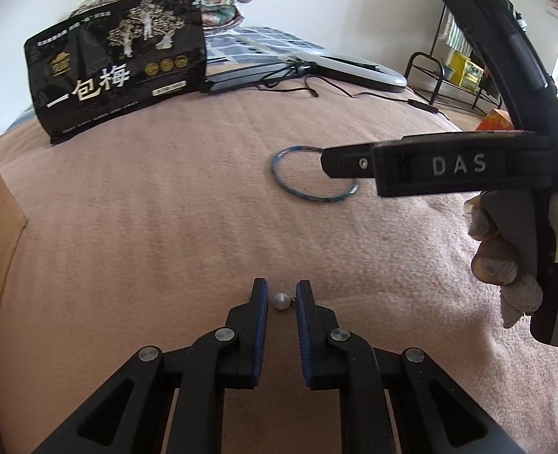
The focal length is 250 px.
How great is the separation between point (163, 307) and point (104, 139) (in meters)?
0.209

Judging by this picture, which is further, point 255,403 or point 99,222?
point 99,222

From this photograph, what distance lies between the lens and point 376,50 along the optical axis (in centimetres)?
143.0

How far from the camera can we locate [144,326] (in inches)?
4.09

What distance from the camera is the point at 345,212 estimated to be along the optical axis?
16.9 centimetres

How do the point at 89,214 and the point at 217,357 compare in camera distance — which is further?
the point at 89,214

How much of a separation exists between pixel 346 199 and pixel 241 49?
24.87 inches

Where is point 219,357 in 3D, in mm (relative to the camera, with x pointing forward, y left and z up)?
(69, 19, -42)

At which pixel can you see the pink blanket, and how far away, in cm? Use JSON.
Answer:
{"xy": [158, 220], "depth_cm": 14.6}

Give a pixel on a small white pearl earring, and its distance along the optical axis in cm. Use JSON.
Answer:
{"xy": [281, 302], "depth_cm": 12.0}

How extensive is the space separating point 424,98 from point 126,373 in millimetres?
2022

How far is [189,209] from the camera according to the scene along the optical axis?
0.509ft

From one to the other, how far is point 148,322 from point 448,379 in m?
0.129

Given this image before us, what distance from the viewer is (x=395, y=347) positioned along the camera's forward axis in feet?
0.361

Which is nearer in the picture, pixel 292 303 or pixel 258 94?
pixel 292 303

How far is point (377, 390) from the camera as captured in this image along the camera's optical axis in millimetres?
52

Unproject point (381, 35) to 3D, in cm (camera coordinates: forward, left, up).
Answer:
(132.4, -77.8, 144.2)

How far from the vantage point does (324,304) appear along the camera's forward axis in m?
0.124

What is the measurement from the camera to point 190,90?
284 millimetres
